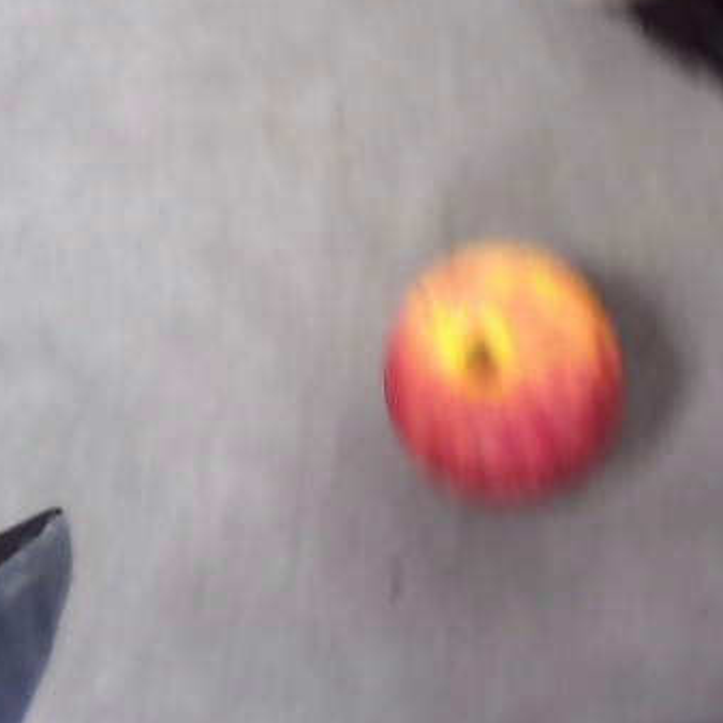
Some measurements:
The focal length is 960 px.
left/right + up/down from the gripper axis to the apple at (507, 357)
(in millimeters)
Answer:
26 mm to the right, 29 mm down
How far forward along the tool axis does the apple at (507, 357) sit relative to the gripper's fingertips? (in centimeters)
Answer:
14.0 cm
